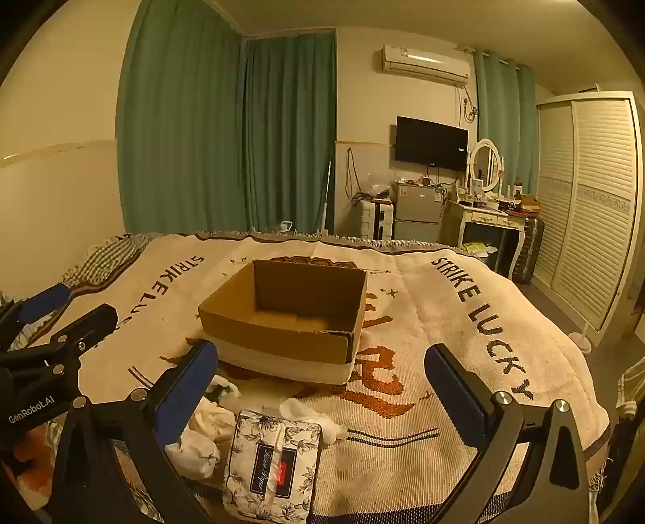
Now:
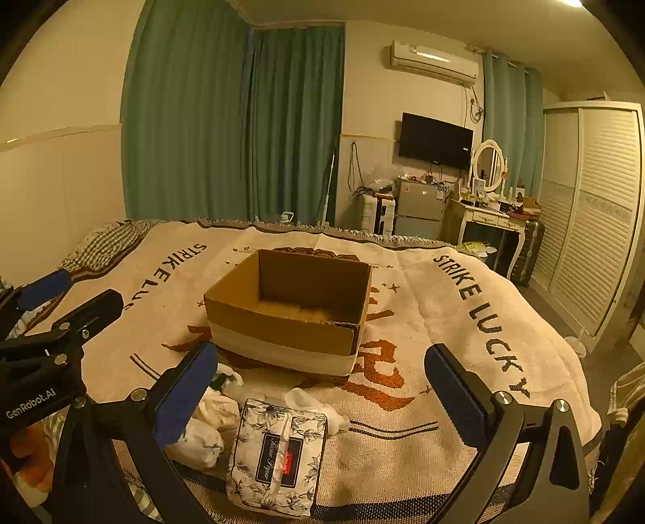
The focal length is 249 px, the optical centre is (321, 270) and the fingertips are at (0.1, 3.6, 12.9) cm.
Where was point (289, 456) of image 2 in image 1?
[283, 466]
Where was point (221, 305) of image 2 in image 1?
[216, 317]
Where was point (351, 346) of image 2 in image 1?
[346, 354]
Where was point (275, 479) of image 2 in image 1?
[269, 489]
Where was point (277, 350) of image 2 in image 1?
[272, 360]
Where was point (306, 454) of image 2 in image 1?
[300, 464]
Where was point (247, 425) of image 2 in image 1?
[241, 435]
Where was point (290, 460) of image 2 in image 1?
[284, 471]
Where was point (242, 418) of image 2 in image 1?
[236, 429]
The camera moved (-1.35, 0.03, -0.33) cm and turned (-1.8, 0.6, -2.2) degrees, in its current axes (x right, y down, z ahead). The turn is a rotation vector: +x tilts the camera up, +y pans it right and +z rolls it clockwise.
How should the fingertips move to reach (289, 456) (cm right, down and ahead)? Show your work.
Match in image 1: (283, 466)
Lens distortion: too large to triangulate
Depth by eye ≈ 18.0 cm
Right of the camera ≈ -2.9 cm
Down from the camera ≈ 17.0 cm
Offset = (right, down, depth) - fingertips = (-2.9, 17.0, 18.0) - (0.1, 3.6, 12.9) = (-3.0, 13.4, 5.1) cm
Between the fingers? no
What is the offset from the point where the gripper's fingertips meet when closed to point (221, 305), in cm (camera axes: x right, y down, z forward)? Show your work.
Match in image 1: (216, 317)
Lens distortion: too large to triangulate
Depth by eye ≈ 30.9 cm
Right of the camera ≈ -13.2 cm
Down from the camera ≈ 4.6 cm
Offset = (right, down, depth) - fingertips = (-13.2, 4.6, 30.9) - (0.1, 3.6, 12.9) = (-13.3, 1.0, 18.0) cm
Between the fingers? no
